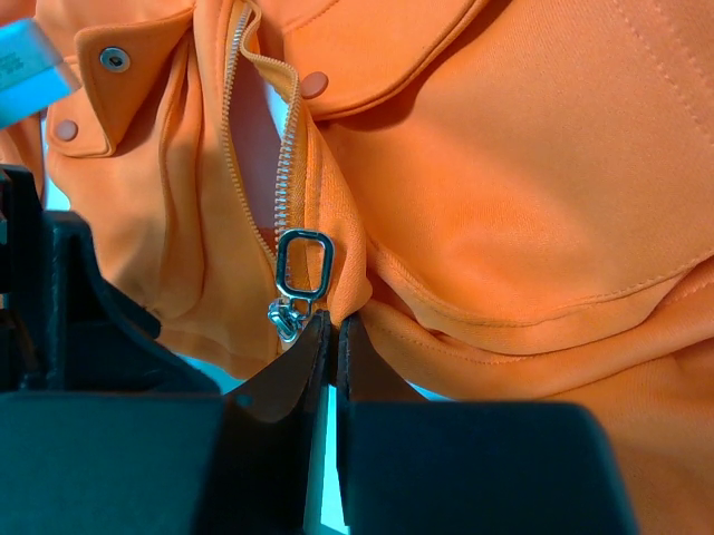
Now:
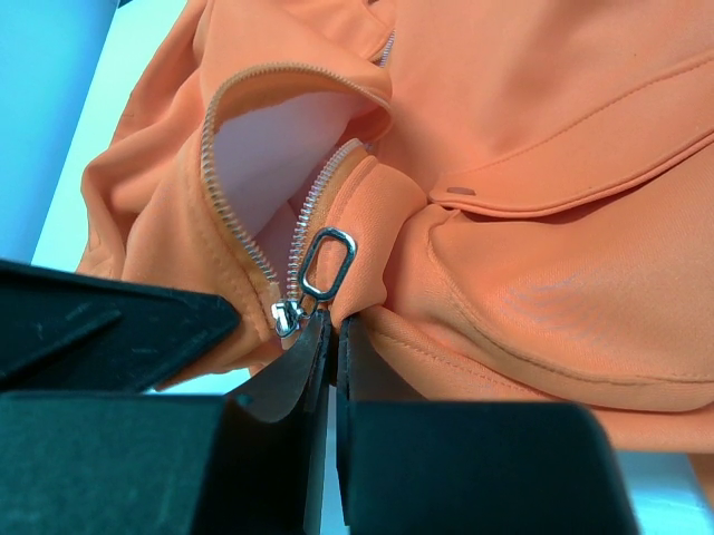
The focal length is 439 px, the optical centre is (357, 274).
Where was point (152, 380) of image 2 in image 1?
moved
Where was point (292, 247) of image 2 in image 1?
moved
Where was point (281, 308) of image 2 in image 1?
moved
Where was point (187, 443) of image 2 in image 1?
on the gripper
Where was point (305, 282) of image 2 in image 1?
moved
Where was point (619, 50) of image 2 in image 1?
out of view
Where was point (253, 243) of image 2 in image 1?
moved
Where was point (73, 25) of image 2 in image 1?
out of view
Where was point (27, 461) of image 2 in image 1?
on the gripper
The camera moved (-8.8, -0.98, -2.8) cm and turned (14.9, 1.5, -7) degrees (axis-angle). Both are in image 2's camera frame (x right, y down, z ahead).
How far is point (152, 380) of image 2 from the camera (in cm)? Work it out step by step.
Match in image 1: it moved, so can't triangulate
Depth by eye: about 12.8 cm
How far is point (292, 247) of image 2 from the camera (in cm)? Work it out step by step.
Match in image 1: it moved, so can't triangulate
Depth by eye: about 15.0 cm
